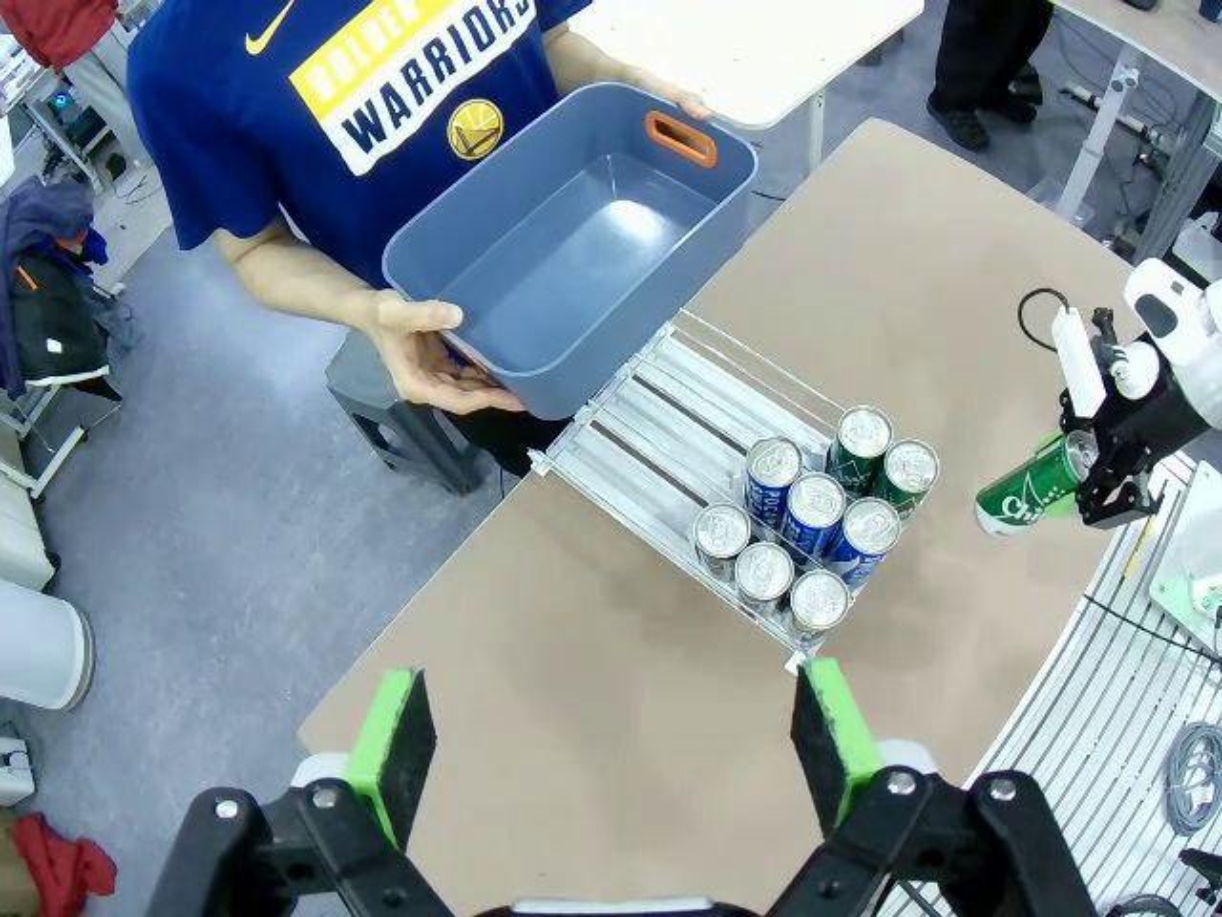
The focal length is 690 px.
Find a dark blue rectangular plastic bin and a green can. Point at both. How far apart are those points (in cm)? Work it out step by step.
Dark blue rectangular plastic bin: pixel (579, 237), depth ≈ 60.4 cm
Green can: pixel (863, 434), depth ≈ 60.1 cm
Gap in the image plane ≈ 31.5 cm
Depth gap = 60.4 - 60.1 = 0.3 cm
Total distance = √(gap in the image plane² + depth gap²) = √(31.5² + 0.3²) = 31.5 cm
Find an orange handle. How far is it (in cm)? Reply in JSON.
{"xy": [680, 138], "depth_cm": 55.2}
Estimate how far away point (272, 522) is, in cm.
187.1
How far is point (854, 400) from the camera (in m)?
0.764
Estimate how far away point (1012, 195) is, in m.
0.840
